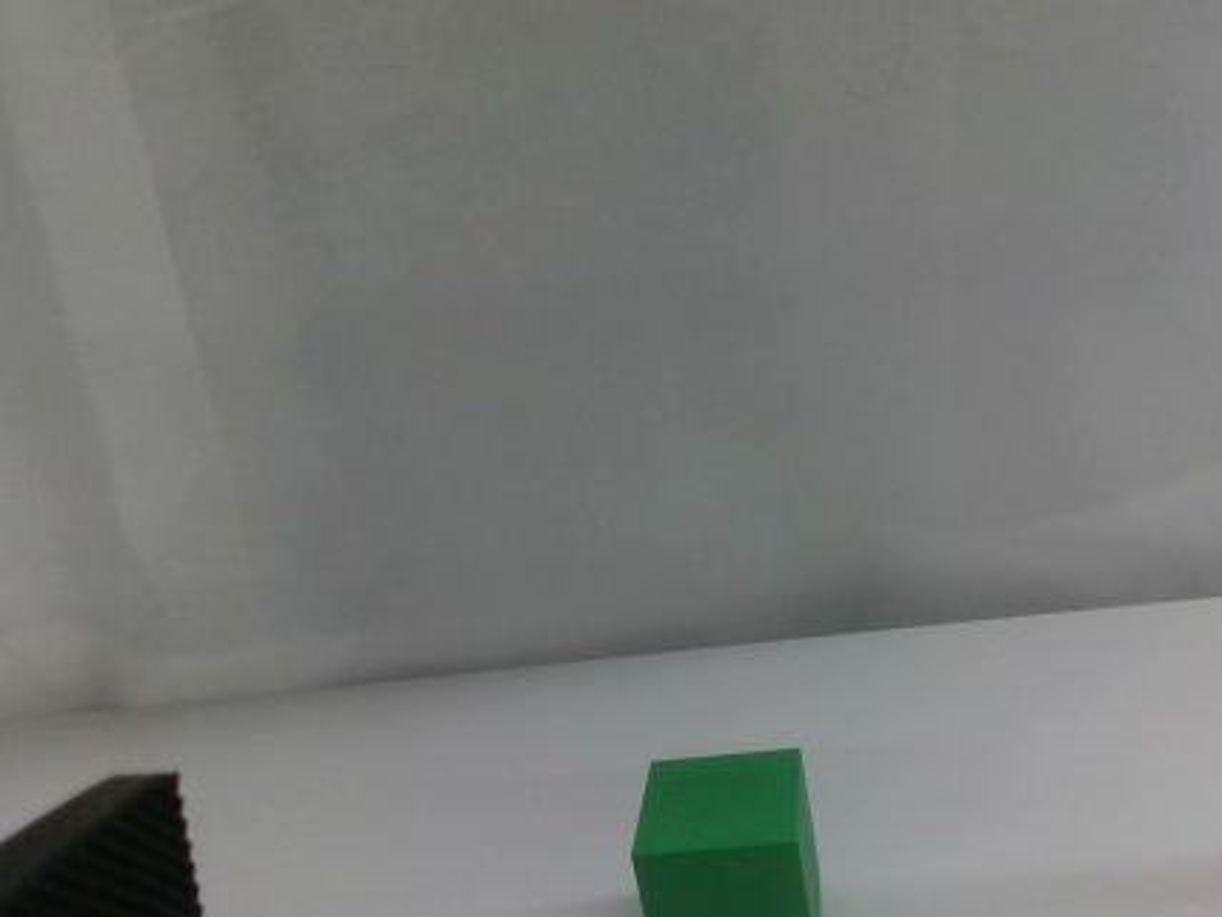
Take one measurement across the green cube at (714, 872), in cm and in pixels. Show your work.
True span ≈ 5.3 cm
Opposite edges: (636, 879), (816, 863)
Span in the image = √((816 - 636)² + (879 - 863)²) = 181 px
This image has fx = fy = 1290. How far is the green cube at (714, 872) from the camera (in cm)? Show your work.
Distance = focal length × true span / span in the image = 1290 × 5.3 / 181 = 37.8 cm
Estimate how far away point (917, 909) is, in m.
0.414
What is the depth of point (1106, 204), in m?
0.541
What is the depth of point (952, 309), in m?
0.559
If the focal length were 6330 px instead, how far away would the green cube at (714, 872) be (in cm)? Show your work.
Distance = focal length × true span / span in the image = 6330 × 5.3 / 181 = 185.4 cm
